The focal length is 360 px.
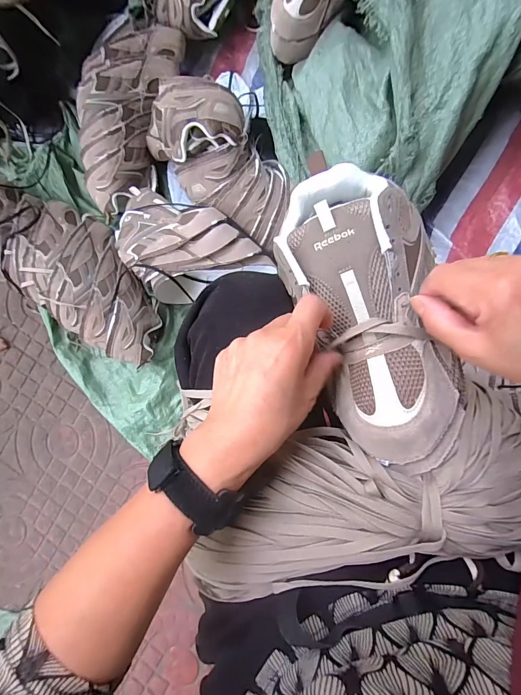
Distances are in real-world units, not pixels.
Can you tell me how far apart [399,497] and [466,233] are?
0.694 m

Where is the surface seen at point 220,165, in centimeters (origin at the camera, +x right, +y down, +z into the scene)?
(-7.4, -33.9, 68.4)

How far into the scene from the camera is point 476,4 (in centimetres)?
56.2

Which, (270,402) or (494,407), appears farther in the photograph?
(494,407)

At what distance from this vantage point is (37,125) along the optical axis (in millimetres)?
869

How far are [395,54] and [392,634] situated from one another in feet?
2.473

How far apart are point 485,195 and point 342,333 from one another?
2.332ft

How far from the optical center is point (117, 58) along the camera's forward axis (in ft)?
2.411

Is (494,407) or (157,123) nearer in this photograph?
(494,407)

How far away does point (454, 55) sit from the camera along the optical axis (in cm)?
58.6

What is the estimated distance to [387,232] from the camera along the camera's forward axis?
0.924ft

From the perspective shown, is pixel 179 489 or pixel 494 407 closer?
pixel 179 489

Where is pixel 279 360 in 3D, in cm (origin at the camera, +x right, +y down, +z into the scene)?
(1.2, 0.9, 23.6)

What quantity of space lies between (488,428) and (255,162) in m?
0.605

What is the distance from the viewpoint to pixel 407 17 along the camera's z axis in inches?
22.28

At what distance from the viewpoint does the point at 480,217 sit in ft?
2.559

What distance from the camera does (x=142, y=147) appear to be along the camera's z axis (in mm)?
775

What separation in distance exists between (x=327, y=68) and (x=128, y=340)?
2.009 feet

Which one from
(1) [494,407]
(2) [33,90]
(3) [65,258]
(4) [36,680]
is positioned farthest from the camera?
(2) [33,90]

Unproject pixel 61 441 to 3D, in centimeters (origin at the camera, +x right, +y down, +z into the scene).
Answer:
(-47.9, 22.7, 85.8)

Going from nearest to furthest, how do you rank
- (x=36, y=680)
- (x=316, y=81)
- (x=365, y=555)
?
1. (x=36, y=680)
2. (x=365, y=555)
3. (x=316, y=81)

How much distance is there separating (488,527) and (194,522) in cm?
21.7

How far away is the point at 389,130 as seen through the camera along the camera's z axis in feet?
2.022
